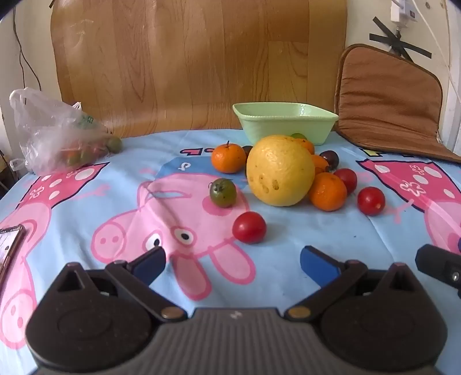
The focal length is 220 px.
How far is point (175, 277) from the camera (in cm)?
14.0
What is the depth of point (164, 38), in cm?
35.4
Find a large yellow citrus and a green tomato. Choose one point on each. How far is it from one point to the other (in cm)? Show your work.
Large yellow citrus: at (281, 171), depth ≈ 17.3 cm
Green tomato: at (223, 191), depth ≈ 19.6 cm
Difference in the image plane ≈ 5.1 cm
Depth difference = 19.6 - 17.3 = 2.3 cm
Total distance = sqrt(difference in the image plane^2 + depth difference^2) = sqrt(5.1^2 + 2.3^2) = 5.6 cm
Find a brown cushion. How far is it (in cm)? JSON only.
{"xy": [388, 100], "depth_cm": 38.6}
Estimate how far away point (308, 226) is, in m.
0.18
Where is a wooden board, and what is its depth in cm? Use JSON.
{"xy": [146, 67], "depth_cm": 39.6}
